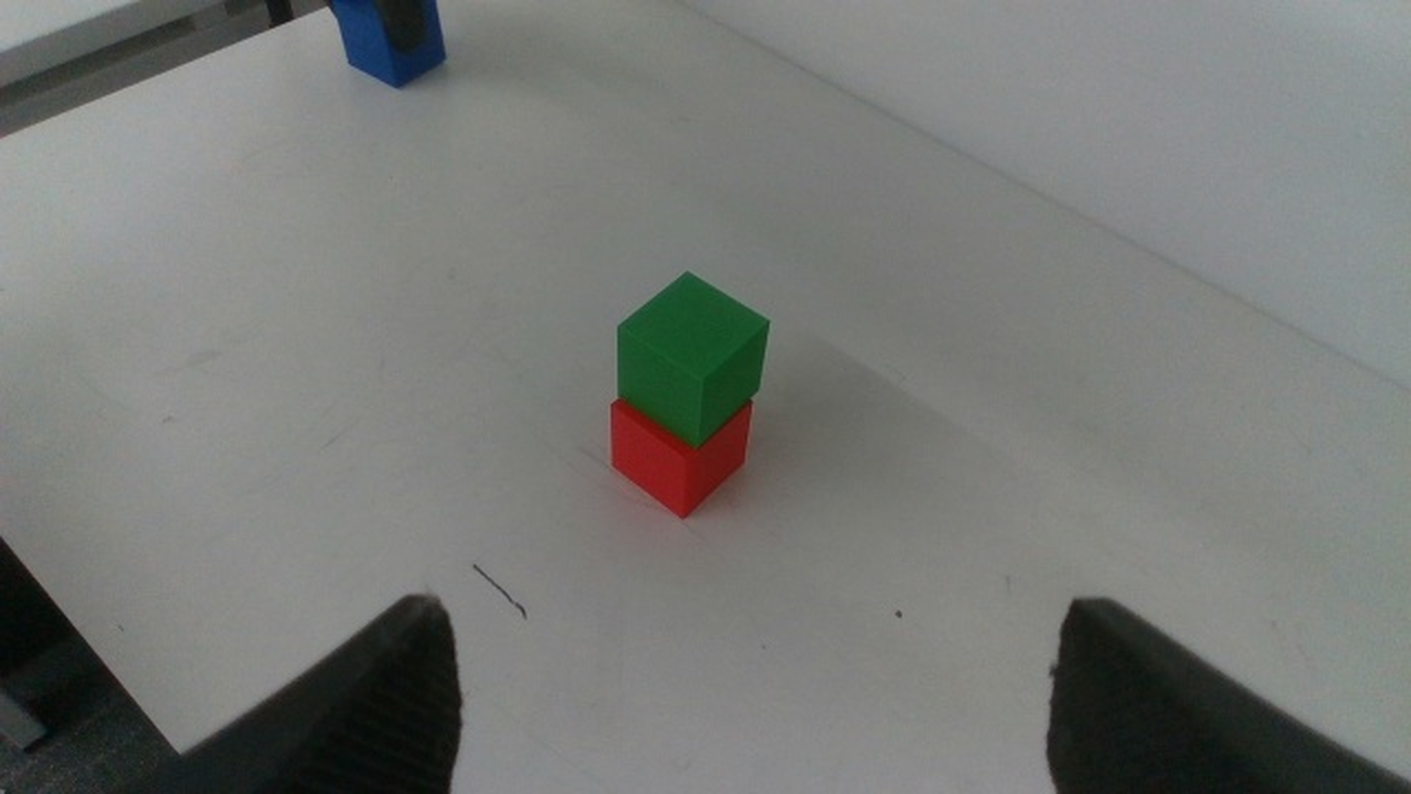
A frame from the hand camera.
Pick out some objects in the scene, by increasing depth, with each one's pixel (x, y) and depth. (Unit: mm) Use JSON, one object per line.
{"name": "green cube", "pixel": [693, 356], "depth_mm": 424}
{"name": "red cube", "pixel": [677, 475], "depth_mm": 475}

